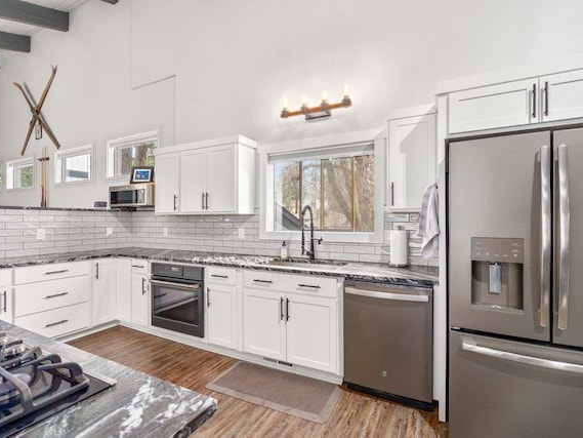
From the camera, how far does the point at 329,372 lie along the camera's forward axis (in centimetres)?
255

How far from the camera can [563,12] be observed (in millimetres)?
2373

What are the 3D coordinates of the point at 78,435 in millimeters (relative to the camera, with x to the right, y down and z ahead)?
(-396, 401, 582)

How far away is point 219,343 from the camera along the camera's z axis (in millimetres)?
3057

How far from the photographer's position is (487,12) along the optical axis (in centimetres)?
258

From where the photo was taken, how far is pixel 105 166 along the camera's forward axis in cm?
490

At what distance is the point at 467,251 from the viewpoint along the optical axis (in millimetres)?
1930

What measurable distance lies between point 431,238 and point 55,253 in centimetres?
407

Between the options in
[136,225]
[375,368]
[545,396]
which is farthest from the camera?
[136,225]

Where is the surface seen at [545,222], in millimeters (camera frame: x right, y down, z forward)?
(1354, 16, 1702)

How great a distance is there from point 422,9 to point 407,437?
132 inches

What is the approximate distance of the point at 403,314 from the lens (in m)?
2.22

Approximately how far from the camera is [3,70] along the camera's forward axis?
21.8 ft

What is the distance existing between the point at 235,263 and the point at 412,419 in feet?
6.05

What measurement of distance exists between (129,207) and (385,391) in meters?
3.86

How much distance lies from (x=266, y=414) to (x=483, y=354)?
1453mm

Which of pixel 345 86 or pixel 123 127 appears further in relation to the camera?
pixel 123 127

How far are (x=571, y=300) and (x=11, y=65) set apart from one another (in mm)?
9386

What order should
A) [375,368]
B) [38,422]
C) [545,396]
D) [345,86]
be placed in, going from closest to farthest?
[38,422]
[545,396]
[375,368]
[345,86]

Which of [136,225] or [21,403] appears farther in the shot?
[136,225]

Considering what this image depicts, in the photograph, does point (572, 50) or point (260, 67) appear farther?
point (260, 67)

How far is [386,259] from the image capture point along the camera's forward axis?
2956 mm

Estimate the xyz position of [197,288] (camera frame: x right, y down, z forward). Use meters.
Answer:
(-0.94, 0.70, 3.15)
